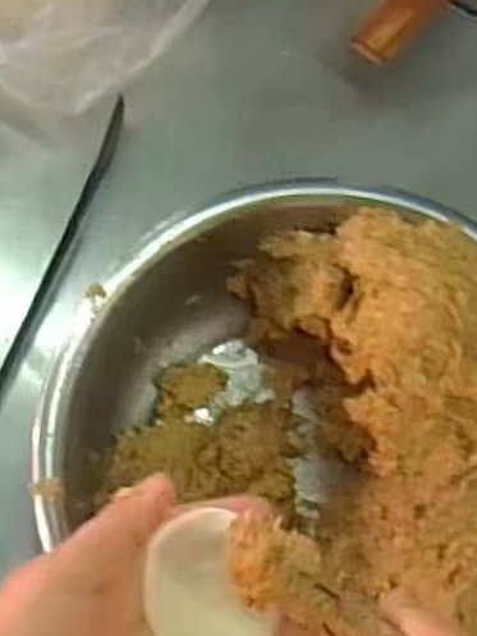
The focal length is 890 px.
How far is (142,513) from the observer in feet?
1.041

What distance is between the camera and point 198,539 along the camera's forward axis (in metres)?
0.351

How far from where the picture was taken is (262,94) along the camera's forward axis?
60.7 cm

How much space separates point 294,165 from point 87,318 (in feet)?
0.772

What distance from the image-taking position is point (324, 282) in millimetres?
467

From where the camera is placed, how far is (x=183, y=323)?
537 millimetres

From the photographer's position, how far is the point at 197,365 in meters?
0.528

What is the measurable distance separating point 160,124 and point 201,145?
3.1 cm

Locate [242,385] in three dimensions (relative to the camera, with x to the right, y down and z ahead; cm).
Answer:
(0.1, 4.2, 55.2)

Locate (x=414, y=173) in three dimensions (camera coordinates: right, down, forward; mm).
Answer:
(117, -97, 632)

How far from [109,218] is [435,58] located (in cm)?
24.5

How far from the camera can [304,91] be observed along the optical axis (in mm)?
613

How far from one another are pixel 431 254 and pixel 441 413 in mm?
83

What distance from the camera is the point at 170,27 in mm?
563

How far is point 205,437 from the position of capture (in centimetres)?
51.1

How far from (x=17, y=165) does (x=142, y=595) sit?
1.084ft

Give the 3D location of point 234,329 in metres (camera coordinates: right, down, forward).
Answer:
(-0.004, 0.007, 0.553)
